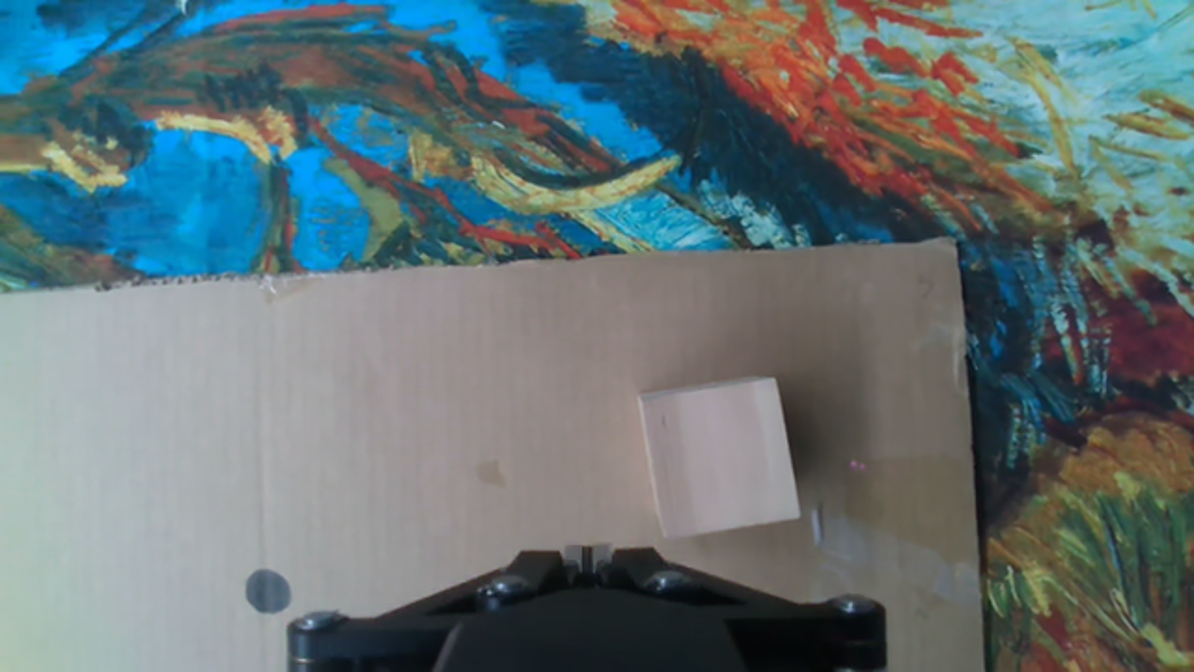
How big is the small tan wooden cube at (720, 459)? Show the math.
Physical size ≈ 6.1 cm
Edges: (708, 385), (731, 527)
Apparent size = sqrt((731 - 708)^2 + (527 - 385)^2) = 144 px
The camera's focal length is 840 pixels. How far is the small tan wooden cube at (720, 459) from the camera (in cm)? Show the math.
Distance from the camera = focal length * physical size / apparent size = 840 * 6.1 / 144 = 35.6 cm
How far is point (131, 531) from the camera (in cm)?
41.7
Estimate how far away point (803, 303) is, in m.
0.42
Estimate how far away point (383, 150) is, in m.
0.43
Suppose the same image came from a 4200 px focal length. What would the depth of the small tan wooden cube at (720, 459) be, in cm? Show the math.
Distance from the camera = focal length * physical size / apparent size = 4200 * 6.1 / 144 = 177.9 cm
